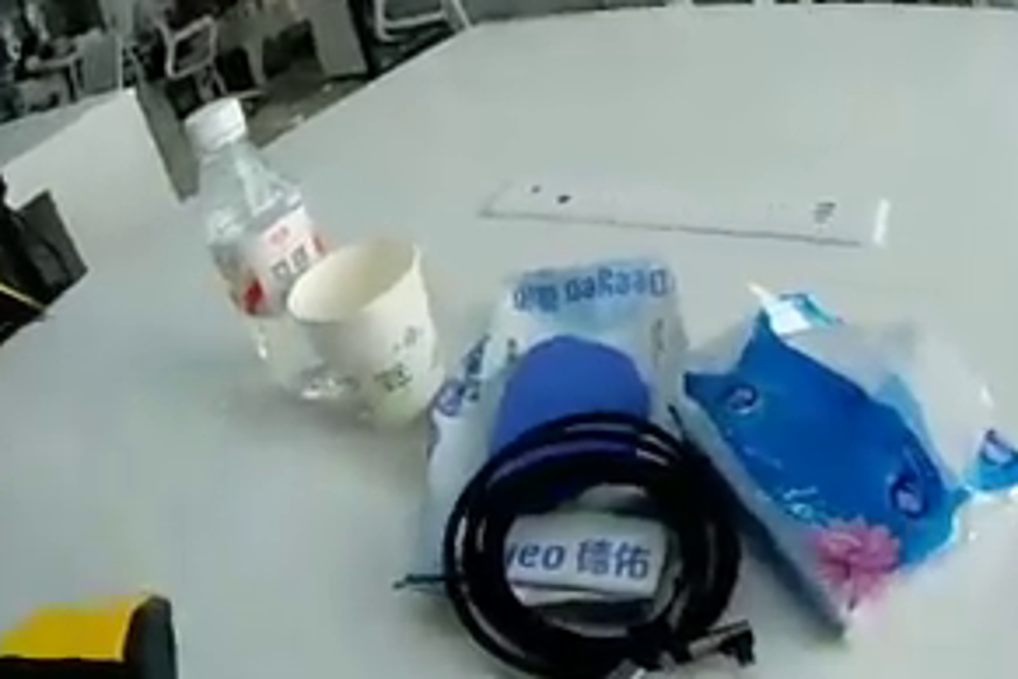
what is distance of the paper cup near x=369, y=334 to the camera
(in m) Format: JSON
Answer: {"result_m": 0.366}
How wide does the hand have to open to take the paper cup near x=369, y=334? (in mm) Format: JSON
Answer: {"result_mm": 64}
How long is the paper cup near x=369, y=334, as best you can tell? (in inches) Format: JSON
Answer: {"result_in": 4.0}
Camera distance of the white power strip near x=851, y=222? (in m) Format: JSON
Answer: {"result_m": 0.496}
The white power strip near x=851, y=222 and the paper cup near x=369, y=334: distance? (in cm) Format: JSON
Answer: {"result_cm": 33.1}
